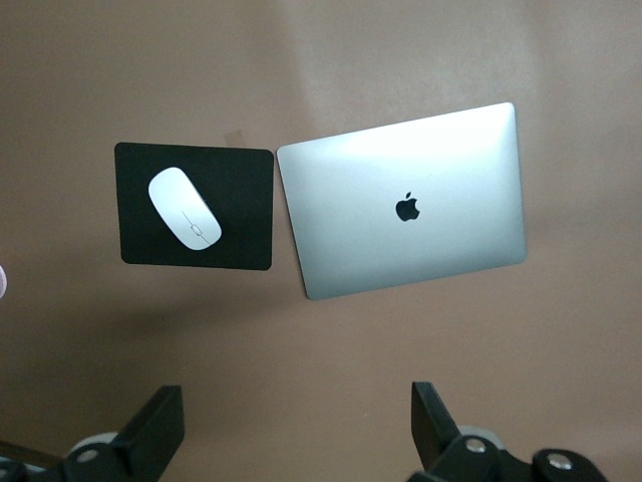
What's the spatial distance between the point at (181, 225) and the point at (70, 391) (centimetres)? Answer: approx. 32.2 cm
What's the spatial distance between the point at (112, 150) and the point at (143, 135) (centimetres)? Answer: approx. 4.6 cm
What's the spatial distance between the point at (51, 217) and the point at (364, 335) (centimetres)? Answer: approx. 45.7 cm
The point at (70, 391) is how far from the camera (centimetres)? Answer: approx. 57.6 cm
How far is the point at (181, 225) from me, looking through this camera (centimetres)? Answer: approx. 49.8 cm
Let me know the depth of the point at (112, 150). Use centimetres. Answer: approx. 49.7 cm
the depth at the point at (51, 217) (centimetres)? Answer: approx. 51.7 cm
